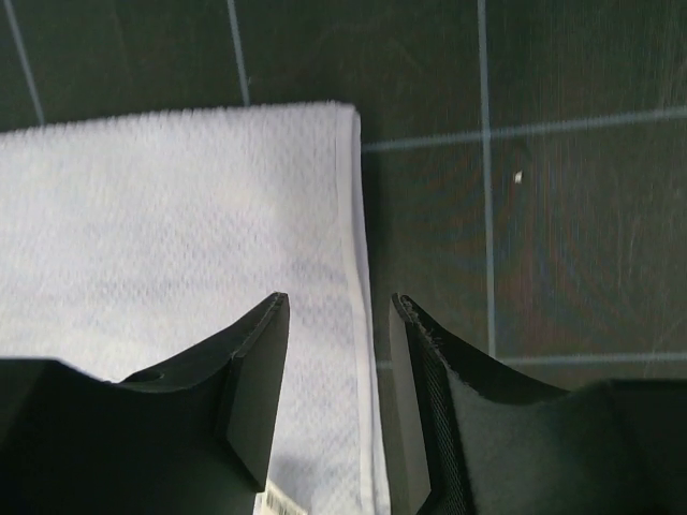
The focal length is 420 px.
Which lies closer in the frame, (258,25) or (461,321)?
(258,25)

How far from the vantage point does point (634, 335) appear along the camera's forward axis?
193mm

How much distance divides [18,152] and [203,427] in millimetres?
222

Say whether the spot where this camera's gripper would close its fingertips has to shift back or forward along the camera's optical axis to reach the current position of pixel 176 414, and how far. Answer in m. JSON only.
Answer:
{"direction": "back", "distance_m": 0.097}

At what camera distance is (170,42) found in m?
0.189

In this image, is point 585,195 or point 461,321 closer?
point 585,195

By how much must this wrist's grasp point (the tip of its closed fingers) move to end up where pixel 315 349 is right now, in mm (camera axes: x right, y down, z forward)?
(-13, 30, 69)

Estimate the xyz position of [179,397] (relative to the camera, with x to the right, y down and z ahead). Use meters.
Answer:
(-0.021, 0.018, 0.054)

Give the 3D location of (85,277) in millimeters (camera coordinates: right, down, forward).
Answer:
(-142, 11, 228)

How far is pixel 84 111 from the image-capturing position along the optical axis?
0.204m

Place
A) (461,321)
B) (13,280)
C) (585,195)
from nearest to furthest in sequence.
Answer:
1. (585,195)
2. (461,321)
3. (13,280)

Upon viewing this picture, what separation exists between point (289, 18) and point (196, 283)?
0.439 ft

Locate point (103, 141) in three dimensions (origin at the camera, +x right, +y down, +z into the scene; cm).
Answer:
(-11.7, -5.6, 20.2)

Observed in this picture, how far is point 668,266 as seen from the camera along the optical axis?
183 millimetres

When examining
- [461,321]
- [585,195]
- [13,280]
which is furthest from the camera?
[13,280]

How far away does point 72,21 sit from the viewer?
193 mm

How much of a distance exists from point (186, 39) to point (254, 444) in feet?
0.575

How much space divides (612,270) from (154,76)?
0.228 meters

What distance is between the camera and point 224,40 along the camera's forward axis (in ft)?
0.607

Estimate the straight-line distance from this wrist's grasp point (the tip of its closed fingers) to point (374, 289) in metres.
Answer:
0.059

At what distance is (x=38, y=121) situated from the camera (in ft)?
0.685

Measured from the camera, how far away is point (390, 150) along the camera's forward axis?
0.187 m

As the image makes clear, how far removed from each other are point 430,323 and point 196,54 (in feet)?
0.525

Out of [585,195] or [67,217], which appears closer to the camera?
[585,195]

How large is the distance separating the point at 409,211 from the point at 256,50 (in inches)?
3.89

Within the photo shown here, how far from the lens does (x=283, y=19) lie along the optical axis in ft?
0.588

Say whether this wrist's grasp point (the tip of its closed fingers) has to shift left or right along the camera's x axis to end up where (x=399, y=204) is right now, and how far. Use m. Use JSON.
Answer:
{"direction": "right", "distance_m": 0.028}
